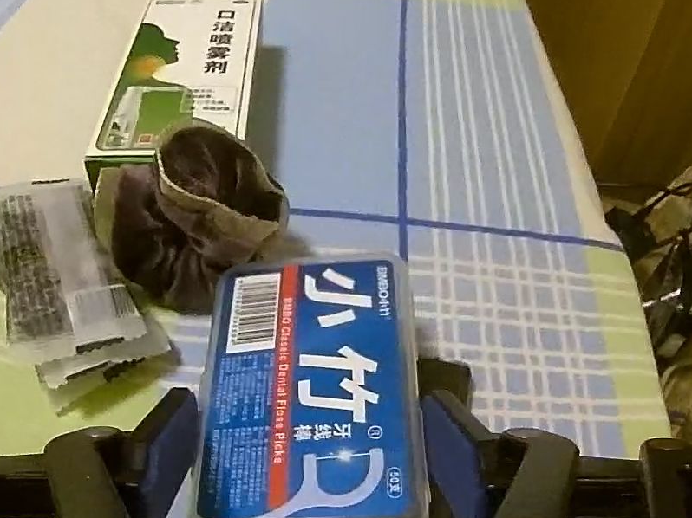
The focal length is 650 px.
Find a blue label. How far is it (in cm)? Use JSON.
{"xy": [309, 433], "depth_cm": 12.7}
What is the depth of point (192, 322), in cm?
21.1
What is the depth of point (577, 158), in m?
0.27
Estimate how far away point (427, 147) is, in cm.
27.1
